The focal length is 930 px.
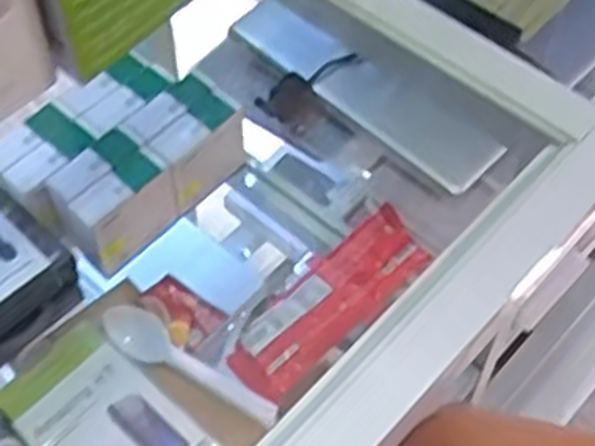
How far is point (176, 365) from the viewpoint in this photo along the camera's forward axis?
2.157ft

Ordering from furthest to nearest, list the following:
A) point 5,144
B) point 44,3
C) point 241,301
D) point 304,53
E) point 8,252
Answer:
point 241,301
point 304,53
point 5,144
point 8,252
point 44,3

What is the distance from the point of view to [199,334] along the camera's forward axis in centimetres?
67.4

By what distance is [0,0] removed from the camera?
0.419 meters

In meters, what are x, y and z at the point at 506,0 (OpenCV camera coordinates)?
(0.174, -0.185, 0.778)

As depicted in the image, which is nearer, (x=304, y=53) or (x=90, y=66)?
(x=90, y=66)

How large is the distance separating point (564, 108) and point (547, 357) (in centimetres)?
102.5

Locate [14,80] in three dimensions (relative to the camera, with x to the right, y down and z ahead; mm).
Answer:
(-141, -71, 459)

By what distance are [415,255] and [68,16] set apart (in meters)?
0.345

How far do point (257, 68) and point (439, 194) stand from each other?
0.189m

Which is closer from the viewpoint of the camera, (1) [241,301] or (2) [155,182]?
(2) [155,182]

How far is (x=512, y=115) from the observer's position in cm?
48.1

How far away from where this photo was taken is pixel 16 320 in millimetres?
608

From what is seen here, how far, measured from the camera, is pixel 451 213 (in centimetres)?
75.6

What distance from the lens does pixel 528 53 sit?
2.517ft

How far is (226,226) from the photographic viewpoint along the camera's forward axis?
3.394 ft

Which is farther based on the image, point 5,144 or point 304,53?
point 304,53

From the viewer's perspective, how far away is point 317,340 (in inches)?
26.47

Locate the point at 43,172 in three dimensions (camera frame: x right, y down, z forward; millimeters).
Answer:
(-183, -36, 666)

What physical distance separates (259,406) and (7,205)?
238mm

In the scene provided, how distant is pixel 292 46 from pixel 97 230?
0.231 meters

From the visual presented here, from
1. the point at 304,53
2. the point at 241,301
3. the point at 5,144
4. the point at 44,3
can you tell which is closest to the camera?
the point at 44,3

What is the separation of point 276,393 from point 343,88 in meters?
0.250
